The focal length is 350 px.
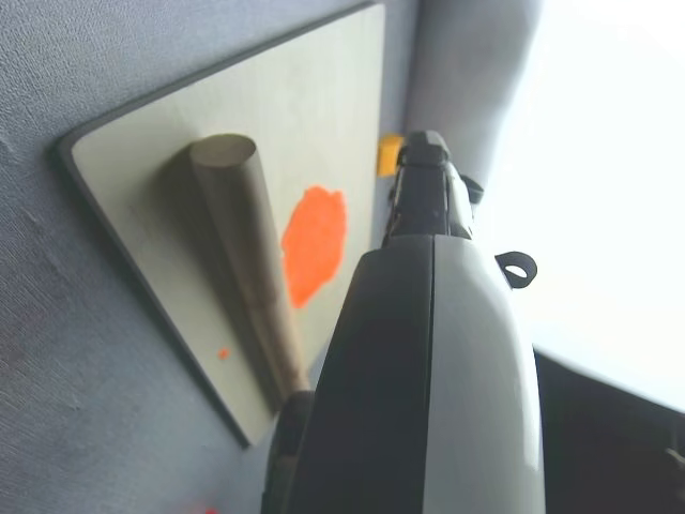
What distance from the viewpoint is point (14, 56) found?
0.275ft

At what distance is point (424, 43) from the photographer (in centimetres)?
31.6

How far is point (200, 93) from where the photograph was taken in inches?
5.21

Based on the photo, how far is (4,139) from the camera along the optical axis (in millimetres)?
88

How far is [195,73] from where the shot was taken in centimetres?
13.2

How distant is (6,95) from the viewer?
0.085 meters

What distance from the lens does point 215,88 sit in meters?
0.137

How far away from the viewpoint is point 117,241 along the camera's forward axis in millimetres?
123
